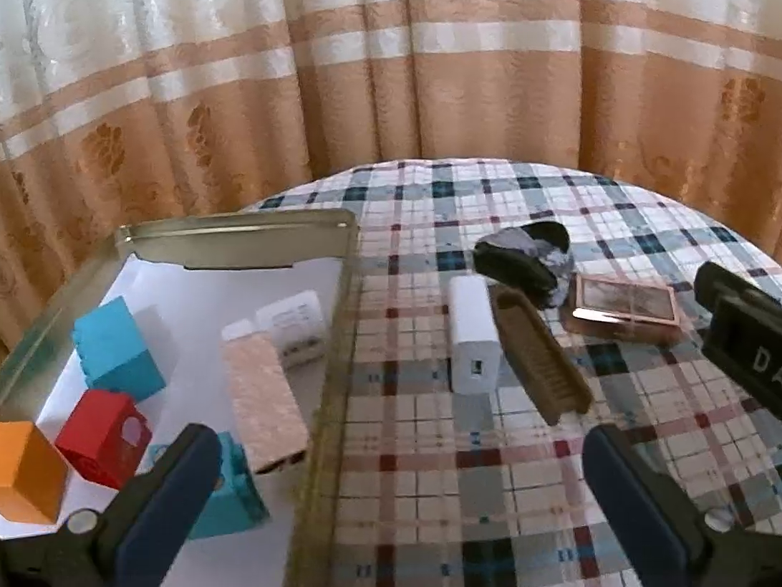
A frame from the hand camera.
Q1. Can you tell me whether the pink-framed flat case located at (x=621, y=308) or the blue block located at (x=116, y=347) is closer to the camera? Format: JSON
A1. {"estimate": "blue block"}

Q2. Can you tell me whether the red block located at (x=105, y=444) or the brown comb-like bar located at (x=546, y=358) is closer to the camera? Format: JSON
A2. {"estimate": "red block"}

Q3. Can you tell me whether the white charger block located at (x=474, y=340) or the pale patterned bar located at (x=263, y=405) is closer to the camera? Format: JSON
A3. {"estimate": "pale patterned bar"}

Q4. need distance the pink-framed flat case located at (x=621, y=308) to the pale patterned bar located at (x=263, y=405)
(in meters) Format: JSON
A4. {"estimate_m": 0.204}

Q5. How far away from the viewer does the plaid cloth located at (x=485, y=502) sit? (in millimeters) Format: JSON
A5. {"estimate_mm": 176}

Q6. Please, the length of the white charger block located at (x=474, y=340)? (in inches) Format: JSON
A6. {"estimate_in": 2.5}

